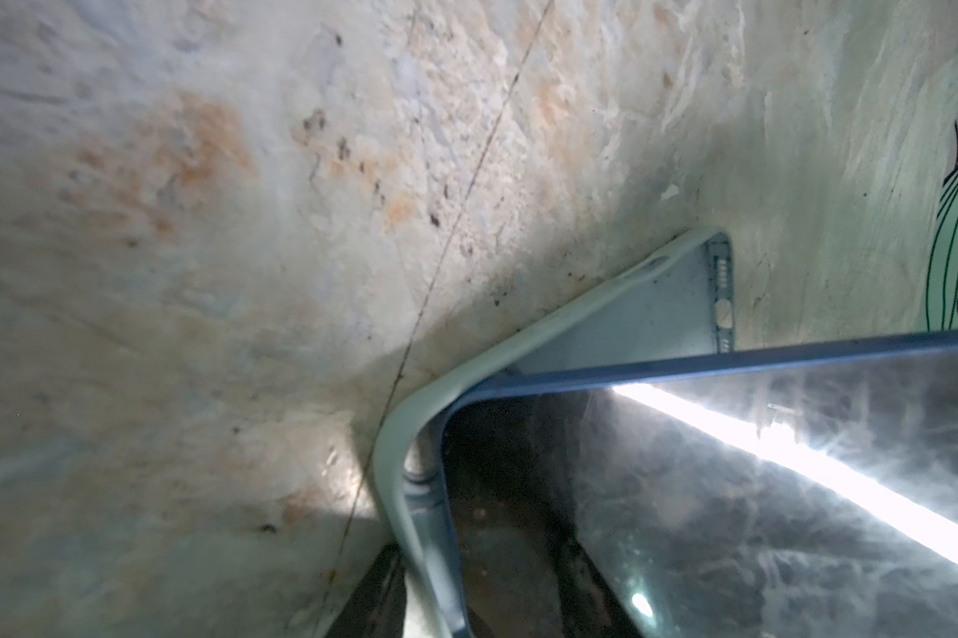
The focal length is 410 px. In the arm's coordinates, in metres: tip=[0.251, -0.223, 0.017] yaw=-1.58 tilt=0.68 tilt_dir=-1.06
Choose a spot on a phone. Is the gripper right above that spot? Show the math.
Phone: pixel (727, 489)
Spot straight below the gripper: (475, 564)
Error right in the image ≈ 0.042 m
Error up in the image ≈ 0.019 m
Image right, in the arm's axes = (cos(yaw), sin(yaw)) = (cos(-1.58), sin(-1.58)) = (-0.009, -1.000)
Image up, in the arm's axes = (-sin(yaw), cos(yaw)) = (1.000, -0.009)
Move = error right × image right + error up × image up = 0.042 × (-0.009, -1.000) + 0.019 × (1.000, -0.009) = (0.019, -0.042) m
New position = tip + move = (0.251, -0.223) + (0.019, -0.042) = (0.270, -0.265) m
Length of the move = √(0.019² + (-0.042)²) = 0.046 m
Lined up (within 0.02 m)? 0.046 ≥ 0.02, so no
